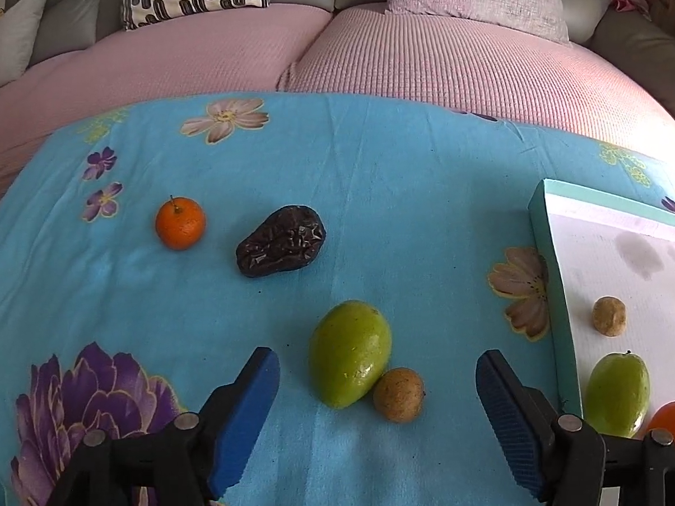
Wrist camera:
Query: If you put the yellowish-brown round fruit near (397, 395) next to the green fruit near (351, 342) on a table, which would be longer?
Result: the green fruit
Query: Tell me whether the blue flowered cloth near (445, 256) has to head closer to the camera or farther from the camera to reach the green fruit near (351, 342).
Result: closer
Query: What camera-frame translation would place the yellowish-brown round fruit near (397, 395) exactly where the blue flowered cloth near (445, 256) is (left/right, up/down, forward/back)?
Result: 3.5 centimeters to the right, 6.2 centimeters up, 7.3 centimeters forward
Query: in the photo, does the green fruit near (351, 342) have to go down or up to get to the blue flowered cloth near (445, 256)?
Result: up
